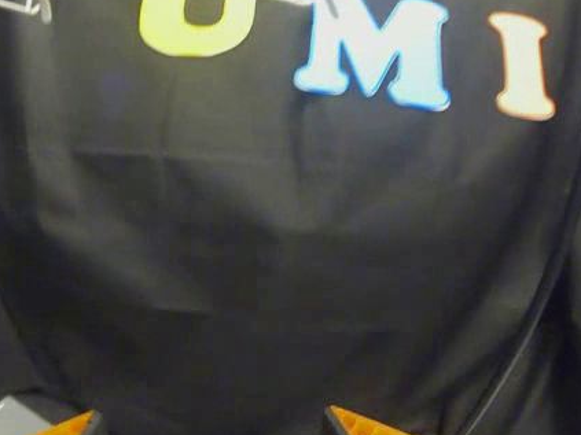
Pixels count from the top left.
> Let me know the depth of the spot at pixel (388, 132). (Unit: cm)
Depth: 90.5 cm.
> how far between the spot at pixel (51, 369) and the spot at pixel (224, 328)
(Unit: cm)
My estimate is 51.7 cm.
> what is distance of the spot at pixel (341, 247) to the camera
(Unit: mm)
About 927 mm.
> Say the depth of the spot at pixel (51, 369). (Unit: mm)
The depth is 986 mm.
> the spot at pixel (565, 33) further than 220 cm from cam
Nope
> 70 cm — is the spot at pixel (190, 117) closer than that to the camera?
Nope
